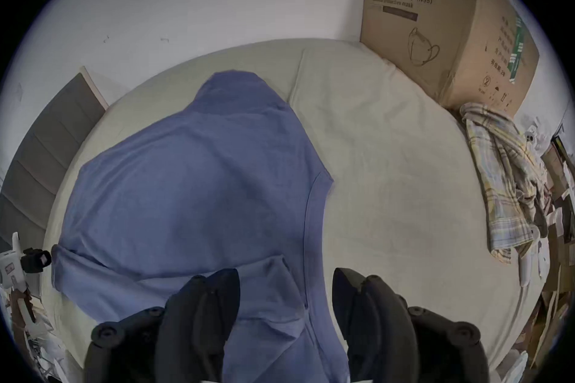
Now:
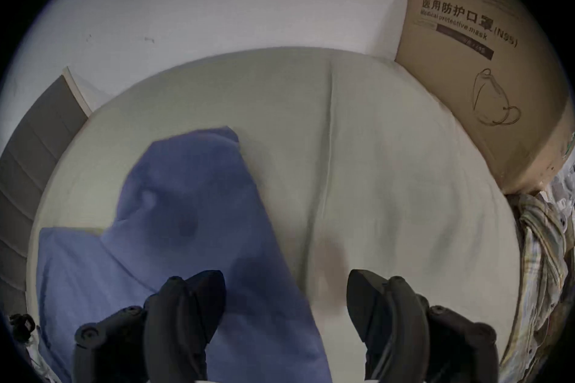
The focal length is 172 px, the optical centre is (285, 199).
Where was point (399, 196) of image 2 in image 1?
[332, 91]
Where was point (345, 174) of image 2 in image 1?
[306, 87]
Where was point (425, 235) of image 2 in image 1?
[347, 101]
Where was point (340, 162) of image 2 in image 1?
[304, 84]
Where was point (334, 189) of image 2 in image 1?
[300, 90]
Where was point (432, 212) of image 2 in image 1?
[352, 96]
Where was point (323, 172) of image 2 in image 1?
[295, 87]
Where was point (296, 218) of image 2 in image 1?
[284, 97]
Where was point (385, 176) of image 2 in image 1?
[326, 86]
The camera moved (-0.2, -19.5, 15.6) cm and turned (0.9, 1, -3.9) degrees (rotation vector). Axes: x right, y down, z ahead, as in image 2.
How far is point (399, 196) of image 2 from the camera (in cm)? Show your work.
In image 1: (332, 91)
Lens distortion: too large to triangulate
Depth by eye ≈ 13.3 cm
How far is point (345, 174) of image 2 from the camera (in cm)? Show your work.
In image 1: (306, 87)
Lens distortion: too large to triangulate
Depth by eye ≈ 14.5 cm
